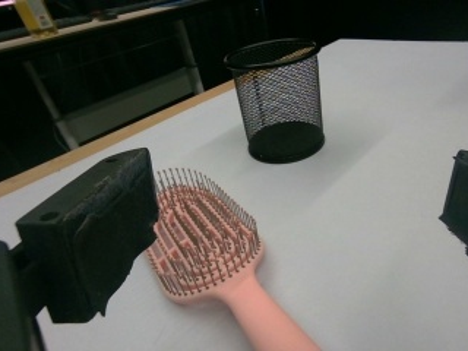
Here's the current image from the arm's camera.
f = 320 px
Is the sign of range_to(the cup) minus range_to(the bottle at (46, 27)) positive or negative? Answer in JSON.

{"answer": "negative"}

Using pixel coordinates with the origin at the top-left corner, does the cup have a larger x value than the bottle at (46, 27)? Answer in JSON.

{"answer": "yes"}

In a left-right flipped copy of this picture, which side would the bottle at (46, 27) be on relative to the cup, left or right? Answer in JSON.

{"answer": "right"}

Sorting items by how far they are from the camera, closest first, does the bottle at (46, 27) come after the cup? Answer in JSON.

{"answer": "yes"}

